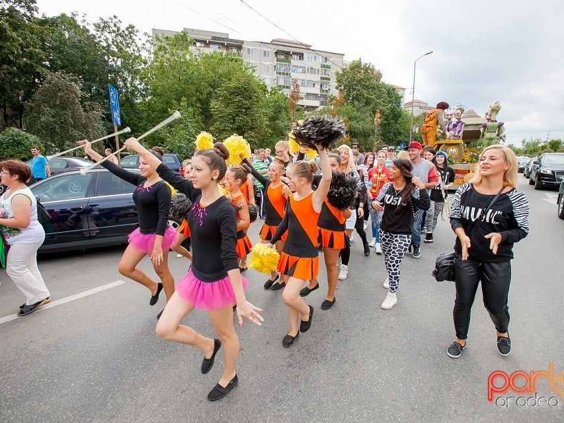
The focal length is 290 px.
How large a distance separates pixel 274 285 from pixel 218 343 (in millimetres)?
1725

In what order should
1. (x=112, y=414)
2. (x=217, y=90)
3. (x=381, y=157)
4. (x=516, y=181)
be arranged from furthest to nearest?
(x=217, y=90) → (x=381, y=157) → (x=516, y=181) → (x=112, y=414)

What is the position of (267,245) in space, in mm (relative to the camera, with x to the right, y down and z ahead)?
(-148, 346, 2977)

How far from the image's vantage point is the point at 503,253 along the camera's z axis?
2513mm

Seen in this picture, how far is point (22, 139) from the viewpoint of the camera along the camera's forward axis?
1368 cm

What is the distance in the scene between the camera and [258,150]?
11.9 meters

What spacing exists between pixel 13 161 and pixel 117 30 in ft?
94.9

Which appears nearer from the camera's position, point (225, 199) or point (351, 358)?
point (225, 199)

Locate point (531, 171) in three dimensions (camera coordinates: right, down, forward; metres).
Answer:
(16.15, -2.59, 19.14)

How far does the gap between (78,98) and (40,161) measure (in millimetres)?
12461

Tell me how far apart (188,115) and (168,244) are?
18326 millimetres

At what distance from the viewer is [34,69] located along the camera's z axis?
62.4 feet

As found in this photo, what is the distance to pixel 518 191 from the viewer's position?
251cm

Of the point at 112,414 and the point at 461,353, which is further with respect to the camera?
the point at 461,353

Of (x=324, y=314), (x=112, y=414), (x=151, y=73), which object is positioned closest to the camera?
(x=112, y=414)

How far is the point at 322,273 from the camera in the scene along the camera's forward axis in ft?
15.8

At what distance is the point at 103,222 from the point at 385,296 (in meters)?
5.05

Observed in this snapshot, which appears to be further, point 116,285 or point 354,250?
point 354,250

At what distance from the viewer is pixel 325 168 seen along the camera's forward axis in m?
2.45

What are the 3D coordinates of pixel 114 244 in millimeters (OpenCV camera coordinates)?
(-3345, 668, 5841)

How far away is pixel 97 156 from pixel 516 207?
4066mm

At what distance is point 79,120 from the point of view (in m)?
17.8

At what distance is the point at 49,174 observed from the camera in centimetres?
918
